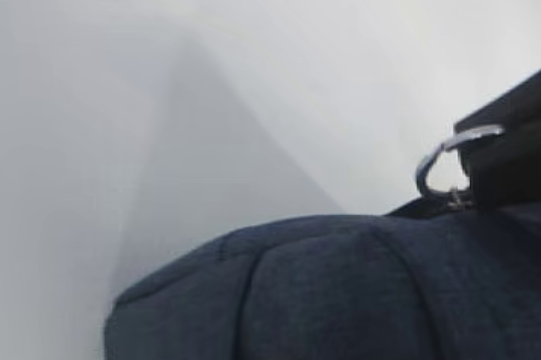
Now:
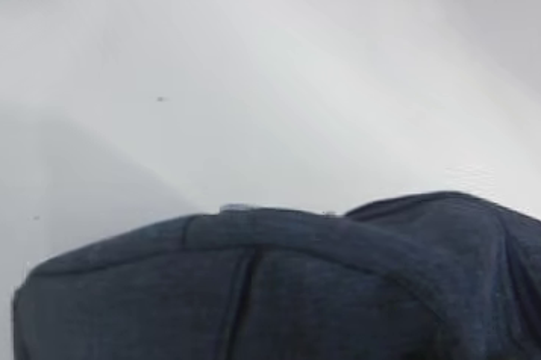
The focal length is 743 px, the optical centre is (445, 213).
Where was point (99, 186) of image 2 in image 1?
out of view
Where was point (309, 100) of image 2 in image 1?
out of view
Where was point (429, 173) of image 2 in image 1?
[492, 19]
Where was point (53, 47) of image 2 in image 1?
out of view
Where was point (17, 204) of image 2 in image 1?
out of view
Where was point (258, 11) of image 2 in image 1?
out of view
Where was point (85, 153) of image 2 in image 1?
out of view
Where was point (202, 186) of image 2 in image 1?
out of view
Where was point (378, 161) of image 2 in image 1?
out of view
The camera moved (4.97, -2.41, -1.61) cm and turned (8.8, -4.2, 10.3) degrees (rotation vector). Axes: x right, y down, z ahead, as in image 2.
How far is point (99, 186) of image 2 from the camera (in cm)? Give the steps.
Match in image 1: out of view, so can't triangulate
Estimated depth: about 34.5 cm
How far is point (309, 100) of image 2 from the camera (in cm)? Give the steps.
Match in image 1: out of view, so can't triangulate
Estimated depth: about 40.8 cm
